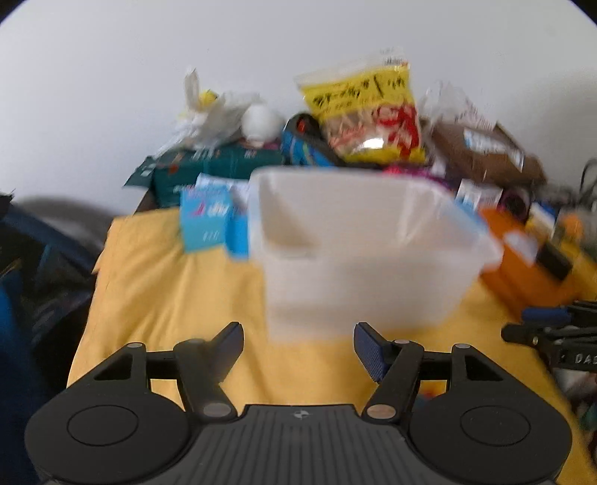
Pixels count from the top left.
### Please tell me the depth of the spot at (355, 357) as seen from the camera. Use centimetres. Roughly is fine. Answer in JSON.
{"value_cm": 30}

### Say how far the spot at (470, 229) is from the spot at (129, 127). Use centimetres. Roughly is fine. Answer in JSON.
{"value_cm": 76}

### At which pixel can you see a yellow cloth, and how far away, in centimetres? Answer in JSON.
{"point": [168, 298], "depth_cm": 33}

